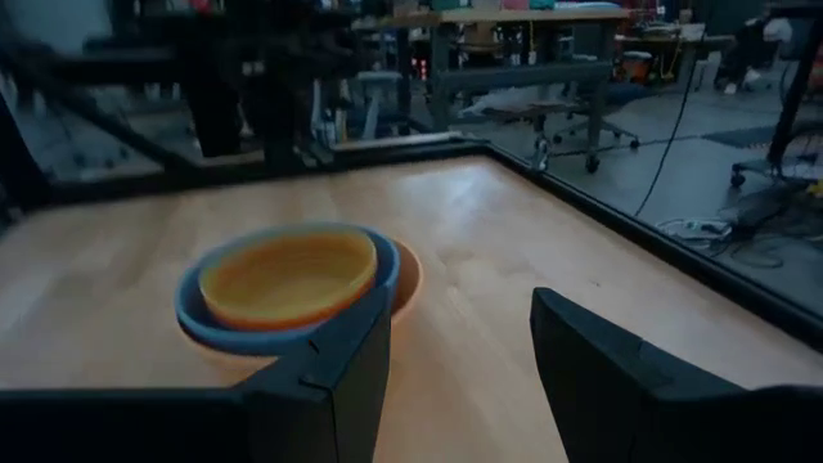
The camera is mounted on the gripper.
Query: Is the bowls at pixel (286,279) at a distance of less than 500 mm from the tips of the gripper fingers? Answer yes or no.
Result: yes
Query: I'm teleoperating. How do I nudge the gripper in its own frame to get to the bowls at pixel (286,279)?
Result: 113 mm to the left / 95 mm down / 200 mm forward
